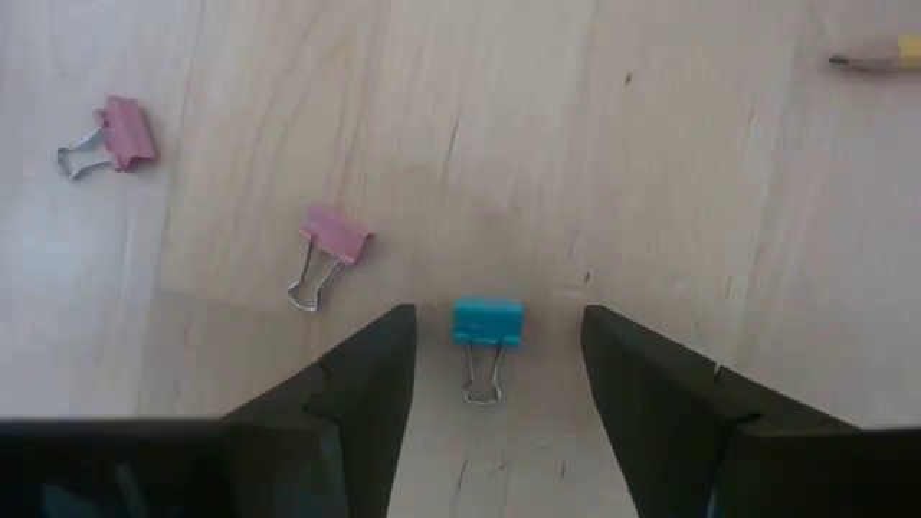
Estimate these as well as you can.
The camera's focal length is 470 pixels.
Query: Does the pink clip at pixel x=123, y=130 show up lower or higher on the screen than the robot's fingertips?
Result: higher
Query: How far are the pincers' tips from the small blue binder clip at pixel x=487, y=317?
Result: 0.3 inches
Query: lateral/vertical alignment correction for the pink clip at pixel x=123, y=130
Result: 3.6 inches to the left, 1.8 inches up
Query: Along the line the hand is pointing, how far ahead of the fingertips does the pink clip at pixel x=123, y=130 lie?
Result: 0.7 inches
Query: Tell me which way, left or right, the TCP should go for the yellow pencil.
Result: right
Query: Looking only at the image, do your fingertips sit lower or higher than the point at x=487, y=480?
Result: higher
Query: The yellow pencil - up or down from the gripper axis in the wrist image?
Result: up
